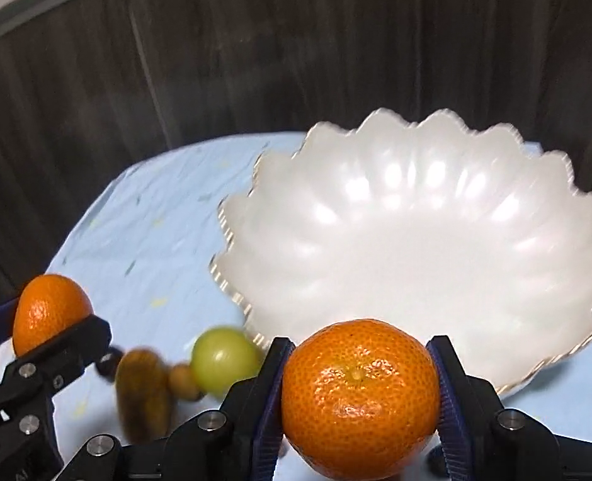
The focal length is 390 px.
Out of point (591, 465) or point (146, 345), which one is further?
point (146, 345)

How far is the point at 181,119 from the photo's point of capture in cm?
55.5

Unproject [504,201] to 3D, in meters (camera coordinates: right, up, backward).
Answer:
(0.185, 0.035, -0.309)

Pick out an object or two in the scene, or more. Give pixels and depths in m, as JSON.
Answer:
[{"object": "green round fruit", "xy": [225, 359], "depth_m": 0.229}, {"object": "blurred brownish oblong fruit", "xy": [143, 394], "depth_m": 0.214}, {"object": "pale blue cloth", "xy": [153, 227], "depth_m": 0.402}]

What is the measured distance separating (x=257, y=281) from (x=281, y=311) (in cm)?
2.8

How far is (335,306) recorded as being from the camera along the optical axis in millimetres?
283

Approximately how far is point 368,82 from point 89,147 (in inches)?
18.44

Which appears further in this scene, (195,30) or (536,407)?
(195,30)

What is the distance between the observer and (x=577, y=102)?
33.6 centimetres

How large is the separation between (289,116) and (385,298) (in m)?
0.42

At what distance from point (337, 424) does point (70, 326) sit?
0.12 meters

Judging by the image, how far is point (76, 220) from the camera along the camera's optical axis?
1.925ft

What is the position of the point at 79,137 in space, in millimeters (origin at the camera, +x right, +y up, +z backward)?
(-335, 152, -508)

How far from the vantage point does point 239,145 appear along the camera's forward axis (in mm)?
504

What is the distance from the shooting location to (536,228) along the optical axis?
0.911 ft

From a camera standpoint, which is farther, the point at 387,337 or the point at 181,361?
the point at 181,361

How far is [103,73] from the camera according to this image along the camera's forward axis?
468mm

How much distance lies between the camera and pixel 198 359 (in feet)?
0.77
